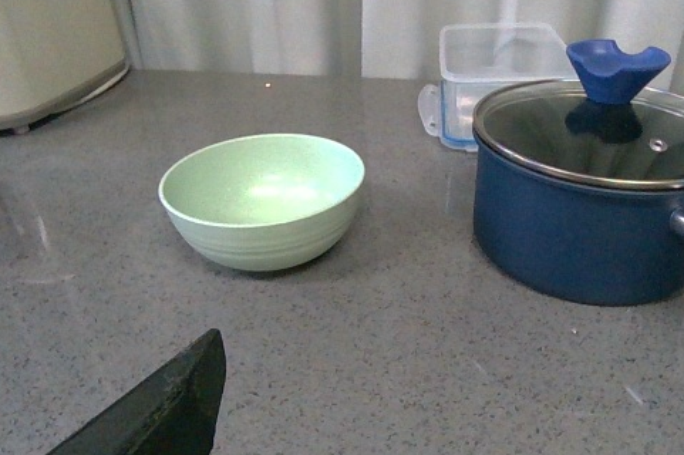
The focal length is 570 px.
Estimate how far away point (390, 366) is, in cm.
30.6
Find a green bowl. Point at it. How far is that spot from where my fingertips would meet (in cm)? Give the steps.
Where the fingertips would meet: pixel (444, 345), depth ≈ 10.0 cm
Green bowl: pixel (262, 204), depth ≈ 43.4 cm
Forward = object depth - fingertip depth = 43.4 - 10.0 = 33.4 cm
Right of the fingertips ≈ -11.3 cm
Down from the fingertips ≈ -3.4 cm
Distance = √(forward² + right² + down²) = √(33.4² + (-11.3)² + (-3.4)²) = 35.4 cm
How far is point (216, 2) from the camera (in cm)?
74.2
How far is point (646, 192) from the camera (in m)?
0.297
